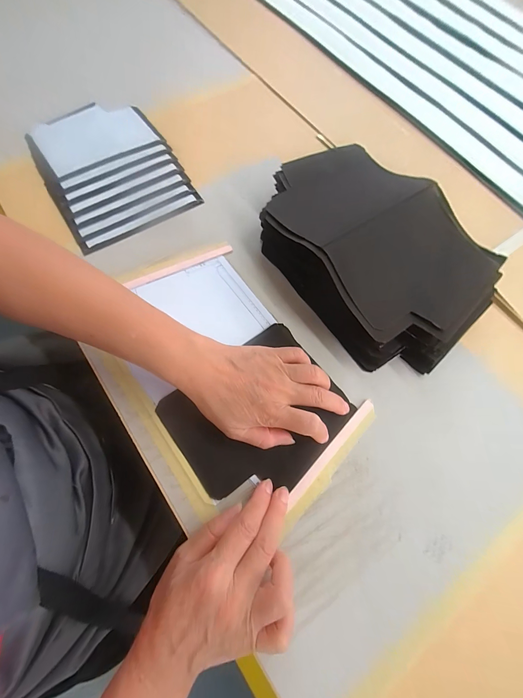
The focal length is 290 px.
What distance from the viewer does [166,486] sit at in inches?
10.98

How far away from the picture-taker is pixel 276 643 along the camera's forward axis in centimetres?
21.5

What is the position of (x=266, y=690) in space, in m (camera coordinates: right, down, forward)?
(0.015, 0.973, 0.819)

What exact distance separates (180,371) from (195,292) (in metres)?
0.141

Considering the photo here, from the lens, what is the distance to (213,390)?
26.2cm

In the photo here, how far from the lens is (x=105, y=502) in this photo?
1.078ft

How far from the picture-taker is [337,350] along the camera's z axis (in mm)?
336

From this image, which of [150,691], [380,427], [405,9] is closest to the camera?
[150,691]

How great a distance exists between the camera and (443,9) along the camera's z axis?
47.7cm

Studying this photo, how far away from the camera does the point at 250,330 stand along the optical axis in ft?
1.116

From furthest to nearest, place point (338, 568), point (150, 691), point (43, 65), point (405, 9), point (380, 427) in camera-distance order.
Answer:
point (43, 65), point (405, 9), point (380, 427), point (338, 568), point (150, 691)

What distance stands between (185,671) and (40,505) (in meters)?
0.180

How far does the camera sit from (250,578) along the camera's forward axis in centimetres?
22.3

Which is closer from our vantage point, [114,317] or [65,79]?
[114,317]

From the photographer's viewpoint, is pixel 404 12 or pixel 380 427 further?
pixel 404 12

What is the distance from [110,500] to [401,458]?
0.329m

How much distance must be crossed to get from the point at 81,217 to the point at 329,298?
33.7cm

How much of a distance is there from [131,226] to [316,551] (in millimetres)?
431

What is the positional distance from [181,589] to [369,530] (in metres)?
0.174

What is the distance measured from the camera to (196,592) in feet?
0.707

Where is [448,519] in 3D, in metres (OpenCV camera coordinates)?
(0.183, 0.167, 0.282)

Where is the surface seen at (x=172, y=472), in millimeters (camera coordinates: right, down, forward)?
(-87, 122, 283)

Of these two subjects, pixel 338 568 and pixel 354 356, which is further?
pixel 354 356
